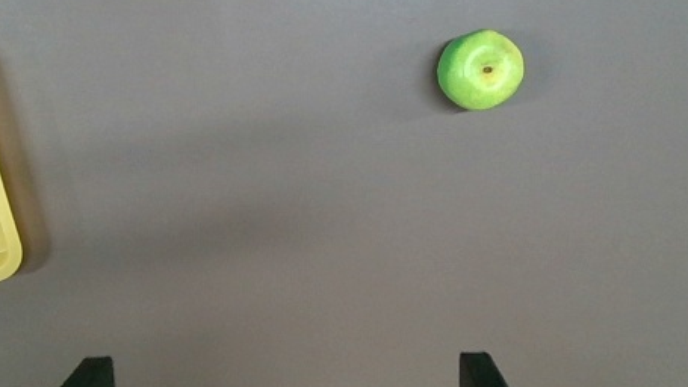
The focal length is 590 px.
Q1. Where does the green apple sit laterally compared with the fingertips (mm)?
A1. right: 160

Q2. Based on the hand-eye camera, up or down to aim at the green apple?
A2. up

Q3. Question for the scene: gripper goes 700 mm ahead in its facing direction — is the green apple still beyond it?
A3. No

